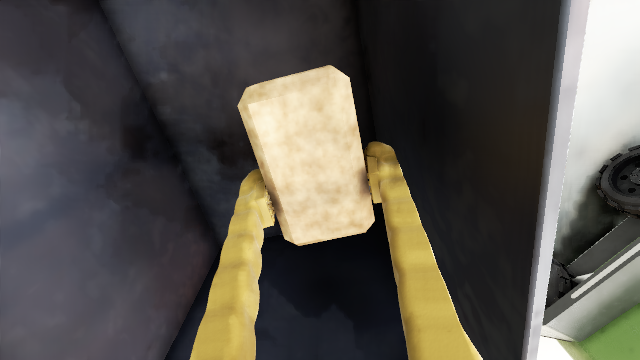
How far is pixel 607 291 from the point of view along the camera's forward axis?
15.03 inches

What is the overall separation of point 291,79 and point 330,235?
0.087m

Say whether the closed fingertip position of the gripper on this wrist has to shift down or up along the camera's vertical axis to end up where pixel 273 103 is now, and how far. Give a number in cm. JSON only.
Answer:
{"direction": "up", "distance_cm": 3.2}

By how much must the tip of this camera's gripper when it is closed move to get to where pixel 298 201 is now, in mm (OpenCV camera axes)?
(-11, 15, -29)

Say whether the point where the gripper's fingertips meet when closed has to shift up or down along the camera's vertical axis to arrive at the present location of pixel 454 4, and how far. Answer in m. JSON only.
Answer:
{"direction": "up", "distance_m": 0.078}

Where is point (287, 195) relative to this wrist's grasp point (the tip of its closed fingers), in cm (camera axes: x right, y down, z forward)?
(-1.7, 1.2, -3.1)

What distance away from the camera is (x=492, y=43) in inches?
4.10

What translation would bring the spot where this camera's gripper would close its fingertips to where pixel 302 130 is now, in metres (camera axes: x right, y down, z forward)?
(-0.008, -0.020, -0.045)

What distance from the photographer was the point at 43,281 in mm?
216

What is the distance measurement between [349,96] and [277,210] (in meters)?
0.074

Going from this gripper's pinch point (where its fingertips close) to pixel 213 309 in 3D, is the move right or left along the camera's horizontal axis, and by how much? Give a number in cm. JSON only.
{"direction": "left", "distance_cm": 3.1}

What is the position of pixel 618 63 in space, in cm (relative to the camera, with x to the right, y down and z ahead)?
(44.7, -17.4, 39.6)

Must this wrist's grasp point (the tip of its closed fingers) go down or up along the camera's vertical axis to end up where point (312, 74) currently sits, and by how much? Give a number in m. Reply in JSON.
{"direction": "up", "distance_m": 0.045}

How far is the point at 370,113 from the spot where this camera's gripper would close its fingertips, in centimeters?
27.0

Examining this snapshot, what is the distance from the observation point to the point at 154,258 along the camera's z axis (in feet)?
1.110

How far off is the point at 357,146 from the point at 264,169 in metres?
0.050

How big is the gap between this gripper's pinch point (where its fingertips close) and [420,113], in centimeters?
9.5

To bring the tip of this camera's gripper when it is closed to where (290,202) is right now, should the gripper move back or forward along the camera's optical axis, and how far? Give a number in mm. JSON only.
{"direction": "back", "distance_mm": 29}

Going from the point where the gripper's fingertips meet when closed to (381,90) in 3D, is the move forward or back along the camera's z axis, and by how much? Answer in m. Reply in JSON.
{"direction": "forward", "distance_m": 0.140}

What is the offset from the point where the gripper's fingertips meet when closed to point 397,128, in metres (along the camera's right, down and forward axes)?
(0.083, -0.051, 0.106)
